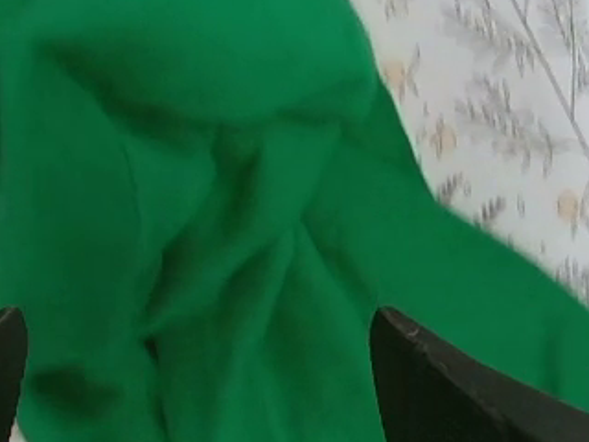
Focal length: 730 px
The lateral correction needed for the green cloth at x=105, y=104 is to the left.
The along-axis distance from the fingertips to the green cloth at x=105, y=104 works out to 3.6 inches.
